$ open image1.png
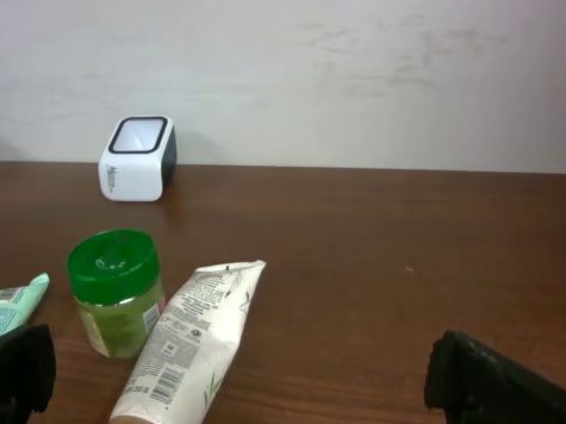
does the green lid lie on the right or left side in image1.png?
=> Left.
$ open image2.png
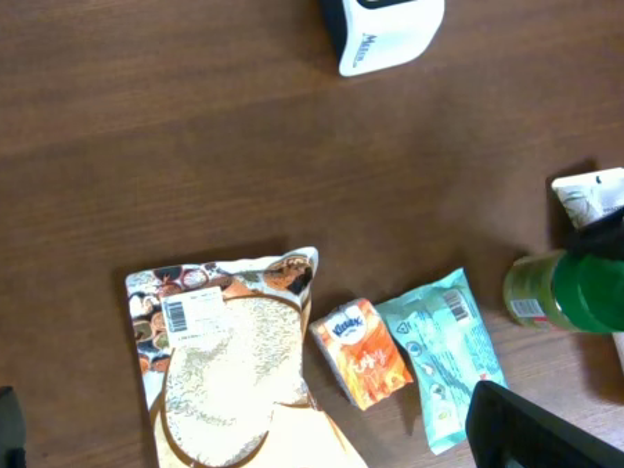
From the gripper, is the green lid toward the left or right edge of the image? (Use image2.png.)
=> Right.
